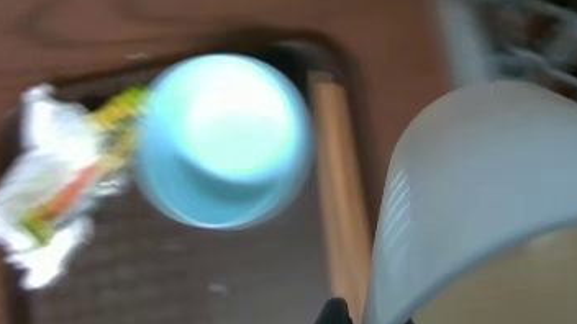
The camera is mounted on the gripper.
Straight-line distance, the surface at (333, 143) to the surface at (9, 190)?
roughly 238 millimeters
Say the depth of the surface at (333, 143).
Its depth is about 397 millimeters.
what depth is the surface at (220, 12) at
Around 434 millimeters.
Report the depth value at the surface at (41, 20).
473 millimeters, roughly.
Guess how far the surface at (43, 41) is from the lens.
It's 471 millimeters away.
